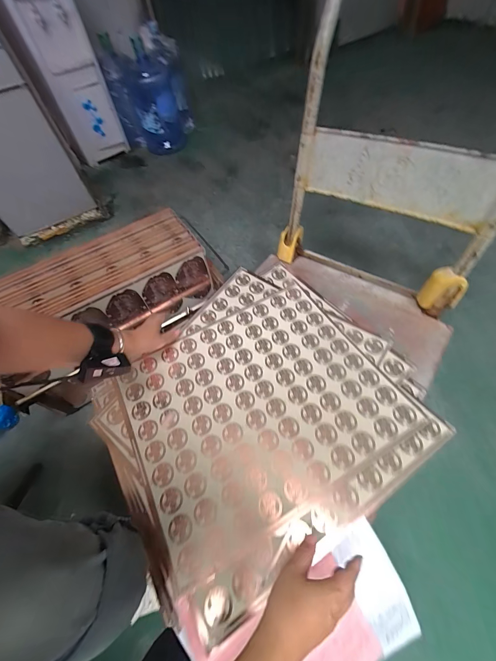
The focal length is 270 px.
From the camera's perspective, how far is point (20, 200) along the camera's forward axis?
112.1cm

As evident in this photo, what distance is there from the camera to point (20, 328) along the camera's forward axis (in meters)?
0.32

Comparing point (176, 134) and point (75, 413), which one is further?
point (176, 134)

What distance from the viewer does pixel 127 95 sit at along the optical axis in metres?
1.28

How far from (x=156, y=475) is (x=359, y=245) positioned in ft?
3.37

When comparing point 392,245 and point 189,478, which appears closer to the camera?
point 189,478

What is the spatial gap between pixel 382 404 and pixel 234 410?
0.27 meters

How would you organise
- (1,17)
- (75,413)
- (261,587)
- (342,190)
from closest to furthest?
(261,587) < (342,190) < (75,413) < (1,17)

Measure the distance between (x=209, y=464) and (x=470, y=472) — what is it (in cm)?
60.1

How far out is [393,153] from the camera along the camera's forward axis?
564 millimetres

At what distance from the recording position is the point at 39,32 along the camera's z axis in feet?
3.43

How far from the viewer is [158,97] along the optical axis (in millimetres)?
1233

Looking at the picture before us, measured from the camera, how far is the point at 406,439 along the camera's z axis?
448 millimetres

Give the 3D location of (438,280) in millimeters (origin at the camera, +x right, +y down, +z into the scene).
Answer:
(419, -109, 602)

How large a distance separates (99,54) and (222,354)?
1510mm

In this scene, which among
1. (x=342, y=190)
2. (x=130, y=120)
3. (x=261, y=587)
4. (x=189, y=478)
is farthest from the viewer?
(x=130, y=120)

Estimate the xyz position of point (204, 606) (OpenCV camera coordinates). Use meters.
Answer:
(-0.057, 0.362, 0.360)

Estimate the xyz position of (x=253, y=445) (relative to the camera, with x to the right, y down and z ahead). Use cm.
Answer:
(0.9, 19.9, 47.6)

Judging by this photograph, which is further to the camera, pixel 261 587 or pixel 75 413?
pixel 75 413

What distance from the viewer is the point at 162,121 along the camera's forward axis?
1.30m

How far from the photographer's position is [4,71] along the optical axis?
0.82 meters

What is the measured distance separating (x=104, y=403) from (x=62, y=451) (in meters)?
0.34
